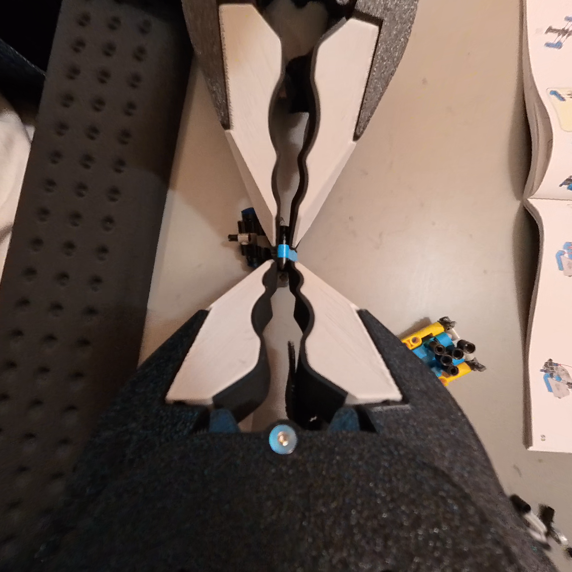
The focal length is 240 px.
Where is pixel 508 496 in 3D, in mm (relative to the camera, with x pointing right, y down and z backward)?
(158, 149, -170)

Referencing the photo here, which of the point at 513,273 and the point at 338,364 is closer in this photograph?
the point at 338,364

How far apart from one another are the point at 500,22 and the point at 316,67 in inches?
8.67

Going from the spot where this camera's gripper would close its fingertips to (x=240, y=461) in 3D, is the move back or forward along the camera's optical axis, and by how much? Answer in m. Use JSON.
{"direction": "back", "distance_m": 0.104}

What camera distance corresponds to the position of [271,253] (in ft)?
0.550

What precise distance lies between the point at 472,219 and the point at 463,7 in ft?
0.579

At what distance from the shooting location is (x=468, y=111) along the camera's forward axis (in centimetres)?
19.0

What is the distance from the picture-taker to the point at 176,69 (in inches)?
7.30

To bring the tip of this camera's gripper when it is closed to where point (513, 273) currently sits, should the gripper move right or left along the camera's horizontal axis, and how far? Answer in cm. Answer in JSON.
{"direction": "right", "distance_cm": 17.2}

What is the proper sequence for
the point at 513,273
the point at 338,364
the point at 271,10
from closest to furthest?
the point at 338,364 → the point at 271,10 → the point at 513,273

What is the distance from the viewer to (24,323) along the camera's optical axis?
16.4cm

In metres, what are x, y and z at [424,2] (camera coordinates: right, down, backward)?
(0.113, -0.233, -0.197)

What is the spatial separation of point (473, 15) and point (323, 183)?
22.5 centimetres

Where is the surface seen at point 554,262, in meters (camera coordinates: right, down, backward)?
(0.188, -0.017, -0.168)

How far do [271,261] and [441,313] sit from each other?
0.139 m

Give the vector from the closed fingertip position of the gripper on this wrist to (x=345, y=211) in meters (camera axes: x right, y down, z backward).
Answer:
(0.047, -0.043, -0.035)

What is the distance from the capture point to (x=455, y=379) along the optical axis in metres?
0.177

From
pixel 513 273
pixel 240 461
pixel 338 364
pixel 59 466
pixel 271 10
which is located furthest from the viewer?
pixel 513 273

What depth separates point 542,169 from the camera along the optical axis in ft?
0.569

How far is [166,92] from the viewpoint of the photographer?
0.595ft

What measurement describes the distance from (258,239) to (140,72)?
5.93 inches

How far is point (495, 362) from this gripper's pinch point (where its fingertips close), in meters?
0.173

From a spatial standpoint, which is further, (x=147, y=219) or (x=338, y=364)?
(x=147, y=219)

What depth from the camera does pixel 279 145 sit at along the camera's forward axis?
19.2 cm

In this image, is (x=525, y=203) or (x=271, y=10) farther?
(x=525, y=203)

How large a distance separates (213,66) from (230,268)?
0.382 feet

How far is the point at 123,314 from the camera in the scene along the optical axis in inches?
6.70
